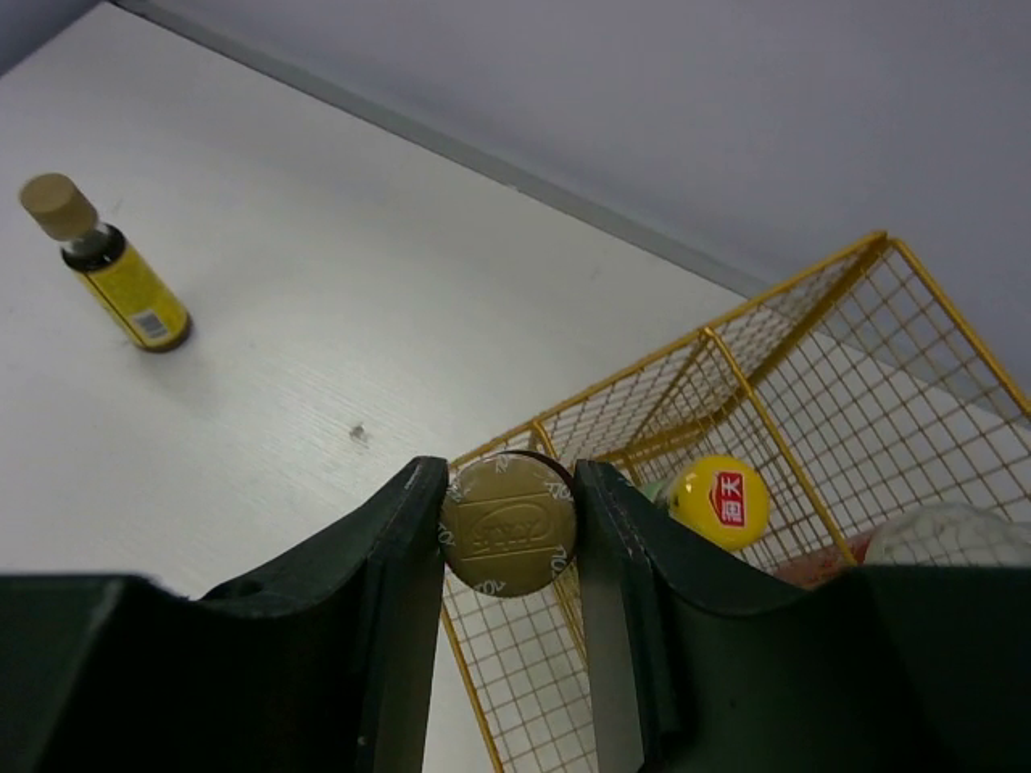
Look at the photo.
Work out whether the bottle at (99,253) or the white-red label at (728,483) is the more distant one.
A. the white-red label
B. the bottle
B
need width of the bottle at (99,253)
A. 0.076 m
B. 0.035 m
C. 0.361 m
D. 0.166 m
B
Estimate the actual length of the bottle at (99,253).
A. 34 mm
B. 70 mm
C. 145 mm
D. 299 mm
C
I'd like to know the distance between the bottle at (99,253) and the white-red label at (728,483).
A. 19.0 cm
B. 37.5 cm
B
